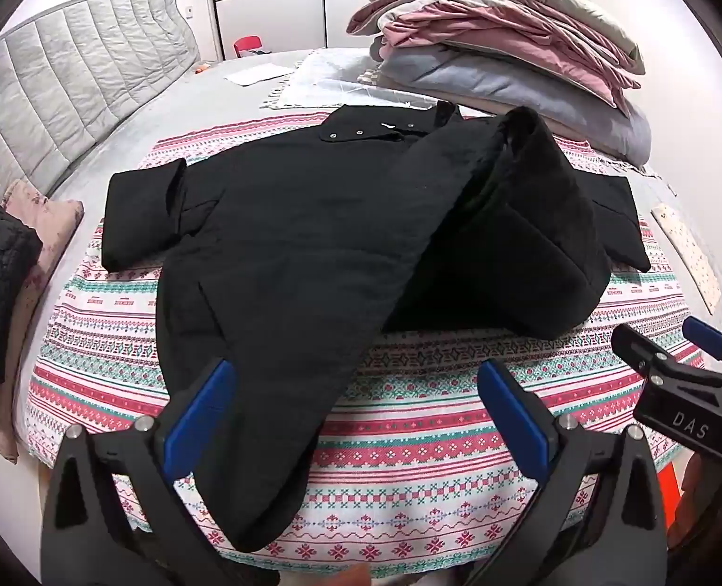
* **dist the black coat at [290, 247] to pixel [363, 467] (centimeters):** 23.5
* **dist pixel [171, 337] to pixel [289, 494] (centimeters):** 18.8
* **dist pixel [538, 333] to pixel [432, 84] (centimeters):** 62.2
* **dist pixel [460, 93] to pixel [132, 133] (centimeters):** 93.5
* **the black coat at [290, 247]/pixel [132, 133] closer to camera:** black coat at [290, 247]
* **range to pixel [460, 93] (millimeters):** 550
